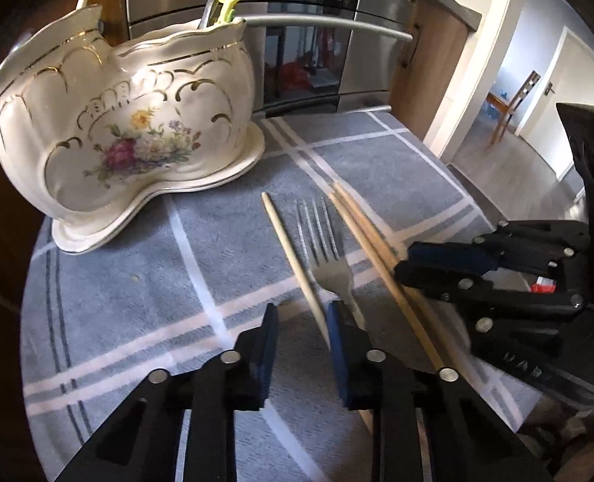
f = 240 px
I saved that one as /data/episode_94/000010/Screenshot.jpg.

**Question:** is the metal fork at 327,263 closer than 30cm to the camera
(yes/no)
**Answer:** Yes.

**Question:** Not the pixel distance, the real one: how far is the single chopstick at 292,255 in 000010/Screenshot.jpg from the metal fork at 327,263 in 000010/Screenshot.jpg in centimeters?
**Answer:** Around 2cm.

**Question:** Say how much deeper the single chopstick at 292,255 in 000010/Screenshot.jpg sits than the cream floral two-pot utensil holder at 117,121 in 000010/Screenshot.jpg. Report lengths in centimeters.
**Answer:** Around 6cm.

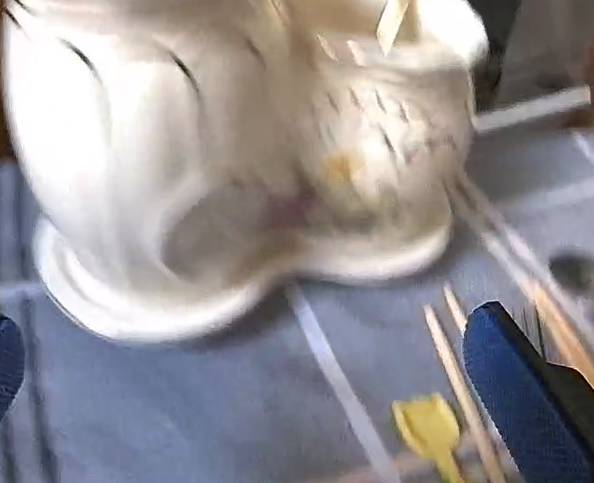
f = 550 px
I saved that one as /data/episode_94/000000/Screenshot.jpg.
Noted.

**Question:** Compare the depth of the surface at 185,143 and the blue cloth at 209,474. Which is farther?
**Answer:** The blue cloth at 209,474.

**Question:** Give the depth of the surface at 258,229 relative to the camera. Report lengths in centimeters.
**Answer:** Around 18cm.

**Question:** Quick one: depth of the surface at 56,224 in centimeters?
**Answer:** Around 16cm.

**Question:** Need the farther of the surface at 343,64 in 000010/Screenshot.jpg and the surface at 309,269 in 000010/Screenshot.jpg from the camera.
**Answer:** The surface at 343,64 in 000010/Screenshot.jpg.

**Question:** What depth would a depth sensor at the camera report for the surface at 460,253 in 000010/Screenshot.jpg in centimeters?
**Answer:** Around 12cm.

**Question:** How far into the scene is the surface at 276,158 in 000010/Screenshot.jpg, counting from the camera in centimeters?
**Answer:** Around 20cm.

